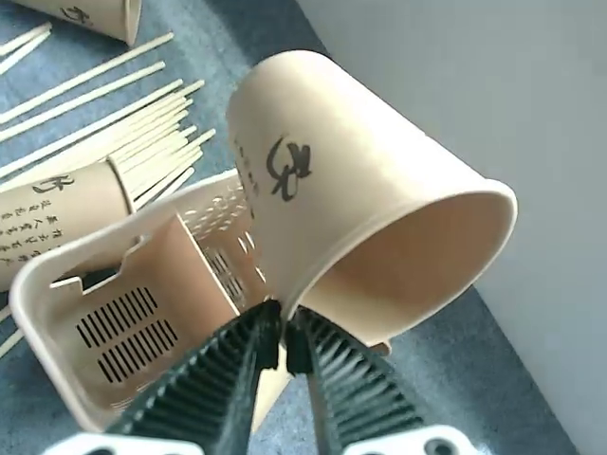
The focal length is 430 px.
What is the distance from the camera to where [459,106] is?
0.385 m

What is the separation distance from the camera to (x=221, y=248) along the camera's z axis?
328 millimetres

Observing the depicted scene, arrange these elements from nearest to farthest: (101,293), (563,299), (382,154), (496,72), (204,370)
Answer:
(204,370) → (382,154) → (101,293) → (496,72) → (563,299)

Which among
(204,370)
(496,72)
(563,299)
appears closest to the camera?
(204,370)

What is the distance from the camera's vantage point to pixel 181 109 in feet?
1.198

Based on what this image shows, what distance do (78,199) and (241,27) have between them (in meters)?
0.260

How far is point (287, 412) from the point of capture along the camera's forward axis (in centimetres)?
34.0

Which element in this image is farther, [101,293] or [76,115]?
[76,115]

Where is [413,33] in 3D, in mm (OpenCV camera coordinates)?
(89, -175, 386)

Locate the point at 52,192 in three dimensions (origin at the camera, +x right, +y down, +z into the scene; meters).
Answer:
(-0.149, -0.020, 0.245)

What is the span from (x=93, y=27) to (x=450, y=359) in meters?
0.429

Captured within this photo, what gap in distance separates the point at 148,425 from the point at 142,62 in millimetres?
356

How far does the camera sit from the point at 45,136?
1.036 ft

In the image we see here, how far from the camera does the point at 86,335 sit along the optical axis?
0.900ft

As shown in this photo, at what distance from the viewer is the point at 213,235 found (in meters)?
0.317

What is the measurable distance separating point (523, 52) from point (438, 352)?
27.5cm

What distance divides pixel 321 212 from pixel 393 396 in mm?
48

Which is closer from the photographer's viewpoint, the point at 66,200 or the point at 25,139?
the point at 66,200

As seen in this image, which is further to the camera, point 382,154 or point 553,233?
point 553,233

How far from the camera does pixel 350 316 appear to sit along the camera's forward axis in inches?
6.92

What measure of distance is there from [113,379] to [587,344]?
401 millimetres

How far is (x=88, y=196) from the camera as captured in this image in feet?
0.809

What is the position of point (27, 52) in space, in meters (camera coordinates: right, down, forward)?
(-0.218, -0.134, 0.325)
